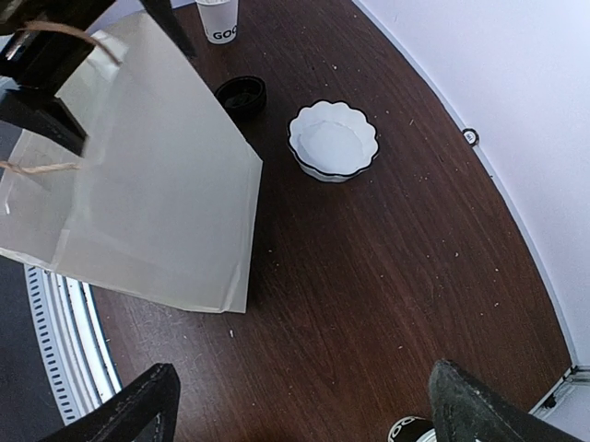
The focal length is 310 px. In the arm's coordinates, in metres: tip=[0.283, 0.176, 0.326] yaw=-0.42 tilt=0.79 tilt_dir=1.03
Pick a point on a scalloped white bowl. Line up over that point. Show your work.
Scalloped white bowl: at (332, 142)
Spot straight below the gripper: (276, 347)
Offset right in the picture ≈ 0.085 m
Offset up in the picture ≈ 0.308 m
Picture right, in the arm's axes = (cos(yaw), sin(yaw)) = (cos(-0.42), sin(-0.42)) = (0.913, -0.408)
Picture up, in the arm's axes = (-sin(yaw), cos(yaw)) = (0.408, 0.913)
Move = offset right · picture right + offset up · picture up = 0.085 · (0.913, -0.408) + 0.308 · (0.408, 0.913) = (0.203, 0.247) m
Target = tip + move = (0.283, 0.176) + (0.203, 0.247) = (0.486, 0.423) m
Length of the move = √(0.203² + 0.247²) = 0.320 m
Lined up before the move (within 0.02 m)? 0.320 ≥ 0.02, so no
